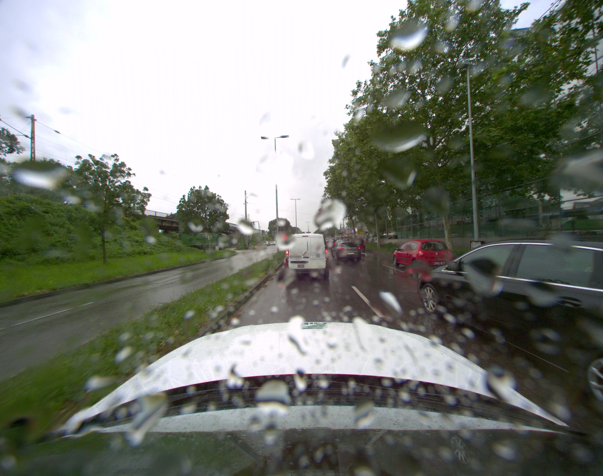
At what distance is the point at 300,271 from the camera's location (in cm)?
834

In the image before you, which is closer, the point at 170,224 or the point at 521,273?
the point at 521,273

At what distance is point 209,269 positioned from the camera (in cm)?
1418

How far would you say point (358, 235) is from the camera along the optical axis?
1608 inches

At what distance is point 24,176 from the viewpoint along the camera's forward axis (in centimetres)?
5401

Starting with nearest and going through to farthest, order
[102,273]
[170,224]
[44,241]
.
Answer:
[102,273] → [44,241] → [170,224]

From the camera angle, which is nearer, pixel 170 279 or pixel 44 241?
pixel 170 279

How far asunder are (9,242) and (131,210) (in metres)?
6.32

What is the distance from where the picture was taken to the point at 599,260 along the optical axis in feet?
6.60

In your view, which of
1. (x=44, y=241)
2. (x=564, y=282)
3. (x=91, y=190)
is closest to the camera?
(x=564, y=282)

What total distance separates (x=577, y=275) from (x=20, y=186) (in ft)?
268

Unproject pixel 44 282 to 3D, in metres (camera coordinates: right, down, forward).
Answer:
(-10.31, 1.78, 8.90)

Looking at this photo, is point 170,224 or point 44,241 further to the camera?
point 170,224

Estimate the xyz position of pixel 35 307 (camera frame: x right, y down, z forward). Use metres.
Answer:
(-9.91, 2.58, 8.28)

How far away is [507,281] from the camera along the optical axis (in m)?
2.79

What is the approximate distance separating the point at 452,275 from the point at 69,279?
573 inches

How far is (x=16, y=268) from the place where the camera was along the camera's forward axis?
12.4 metres

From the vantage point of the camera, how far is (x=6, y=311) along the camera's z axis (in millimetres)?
7357

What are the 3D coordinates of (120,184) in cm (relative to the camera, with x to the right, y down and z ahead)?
(-1275, -356, 1555)

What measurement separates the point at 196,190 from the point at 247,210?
890 inches

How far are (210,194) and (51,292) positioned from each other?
22.6m

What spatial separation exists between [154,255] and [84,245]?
5.12 metres

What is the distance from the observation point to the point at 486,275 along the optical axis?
305 cm
